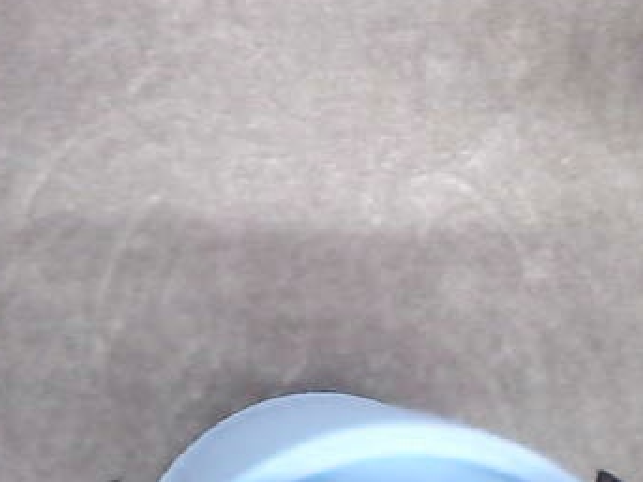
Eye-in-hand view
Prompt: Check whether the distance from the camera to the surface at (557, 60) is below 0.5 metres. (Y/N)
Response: Y

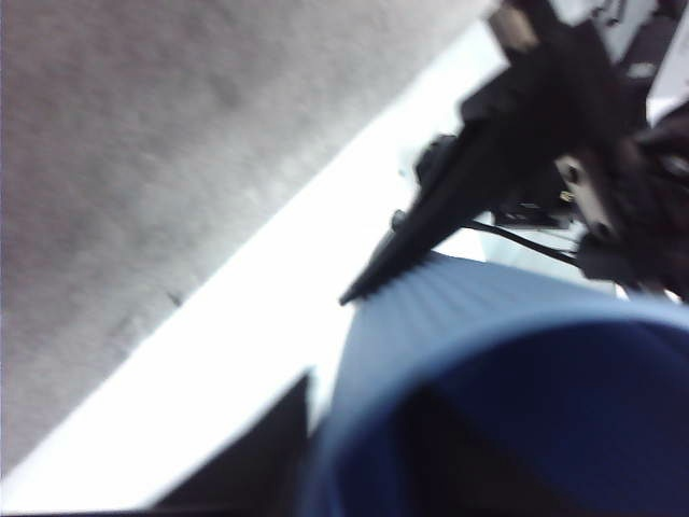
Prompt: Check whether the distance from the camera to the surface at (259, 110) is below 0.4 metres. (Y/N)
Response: Y

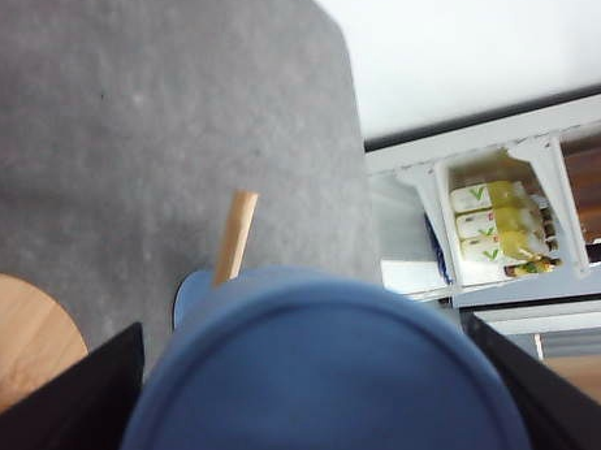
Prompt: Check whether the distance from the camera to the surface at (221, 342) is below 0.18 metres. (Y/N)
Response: Y

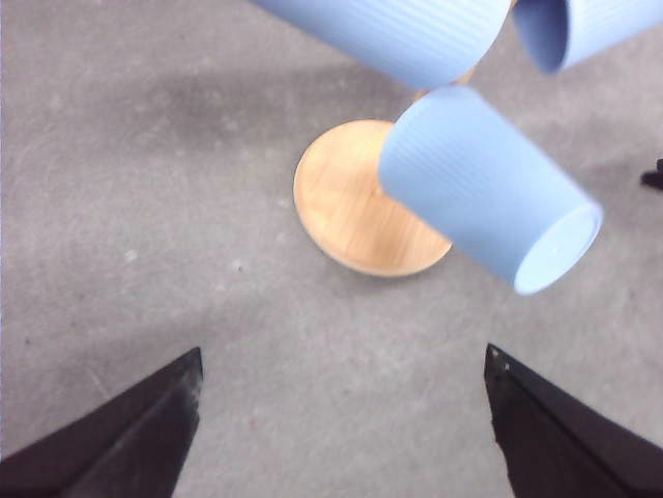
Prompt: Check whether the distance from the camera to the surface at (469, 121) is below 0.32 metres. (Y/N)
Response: Y

